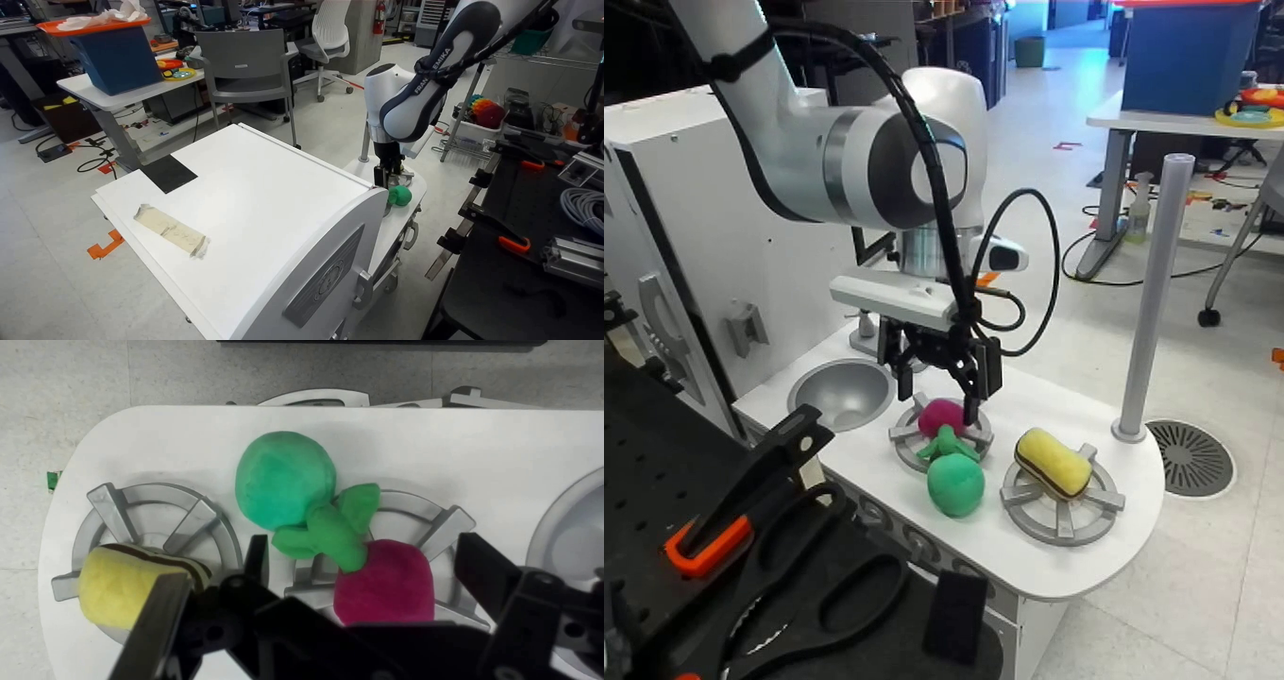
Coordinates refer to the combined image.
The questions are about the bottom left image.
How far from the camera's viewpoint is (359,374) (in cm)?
73.0

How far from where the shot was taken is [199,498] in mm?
257

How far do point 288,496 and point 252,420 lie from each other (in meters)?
0.085

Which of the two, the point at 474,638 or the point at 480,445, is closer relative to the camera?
the point at 474,638

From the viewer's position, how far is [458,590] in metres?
0.255

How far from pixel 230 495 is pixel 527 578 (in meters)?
0.213

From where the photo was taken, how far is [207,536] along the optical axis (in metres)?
0.273

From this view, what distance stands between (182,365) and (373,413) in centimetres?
62.7

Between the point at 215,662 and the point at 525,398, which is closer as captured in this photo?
the point at 215,662

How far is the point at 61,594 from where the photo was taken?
0.887ft

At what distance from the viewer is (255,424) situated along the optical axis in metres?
0.274

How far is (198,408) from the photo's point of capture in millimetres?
275

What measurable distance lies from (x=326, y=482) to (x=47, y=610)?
264 millimetres

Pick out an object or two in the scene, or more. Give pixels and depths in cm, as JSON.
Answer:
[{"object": "green ball", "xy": [284, 479], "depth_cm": 22.2}, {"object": "beetroot plushie", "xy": [385, 580], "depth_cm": 20.3}]

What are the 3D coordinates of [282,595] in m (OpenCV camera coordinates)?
(-0.016, 0.068, 0.283)

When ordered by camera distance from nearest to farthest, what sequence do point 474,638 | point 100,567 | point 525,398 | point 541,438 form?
1. point 474,638
2. point 100,567
3. point 541,438
4. point 525,398

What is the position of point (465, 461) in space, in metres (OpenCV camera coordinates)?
(0.126, -0.038, 0.266)

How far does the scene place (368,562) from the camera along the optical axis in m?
0.213
